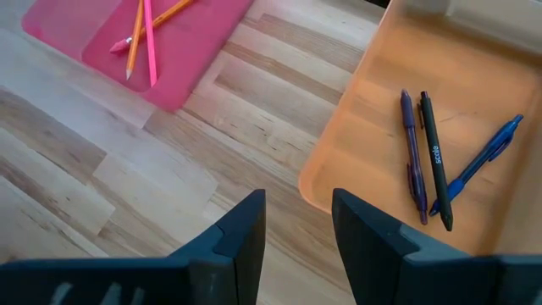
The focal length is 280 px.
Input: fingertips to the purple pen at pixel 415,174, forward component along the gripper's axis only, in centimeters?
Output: 15.5
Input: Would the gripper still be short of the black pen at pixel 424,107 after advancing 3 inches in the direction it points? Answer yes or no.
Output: yes
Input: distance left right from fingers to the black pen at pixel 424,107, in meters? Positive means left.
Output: -0.147
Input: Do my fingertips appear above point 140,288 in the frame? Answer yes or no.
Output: yes
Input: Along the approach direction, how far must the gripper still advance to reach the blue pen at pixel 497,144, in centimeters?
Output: 16.5
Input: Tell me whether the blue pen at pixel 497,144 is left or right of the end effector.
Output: right
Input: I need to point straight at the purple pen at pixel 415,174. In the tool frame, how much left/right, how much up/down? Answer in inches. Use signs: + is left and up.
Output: (-5.1, -2.4)
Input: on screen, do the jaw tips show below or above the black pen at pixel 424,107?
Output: below
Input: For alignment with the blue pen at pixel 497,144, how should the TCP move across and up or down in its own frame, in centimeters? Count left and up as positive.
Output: (-21.3, -3.2)
